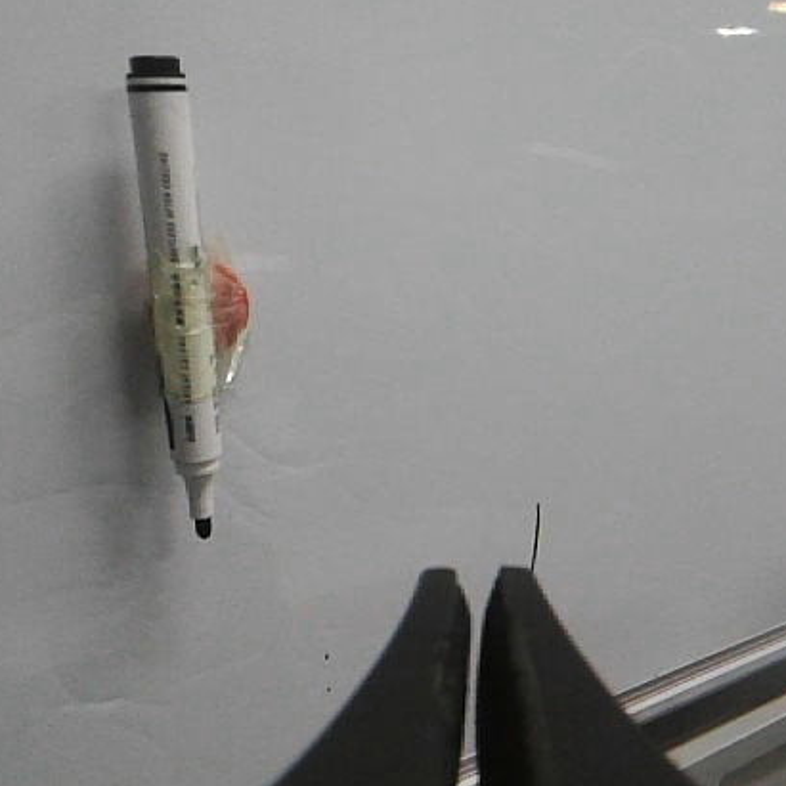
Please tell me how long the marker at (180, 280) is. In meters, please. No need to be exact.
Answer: Somewhere around 0.13 meters.
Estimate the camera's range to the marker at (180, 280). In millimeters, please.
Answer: I'd say 257 millimeters.
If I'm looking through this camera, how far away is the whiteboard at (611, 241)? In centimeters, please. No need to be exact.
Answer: About 37 centimeters from the camera.
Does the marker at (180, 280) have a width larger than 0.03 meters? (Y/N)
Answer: N
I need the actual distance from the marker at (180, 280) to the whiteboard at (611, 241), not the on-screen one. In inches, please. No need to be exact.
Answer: About 7 inches apart.
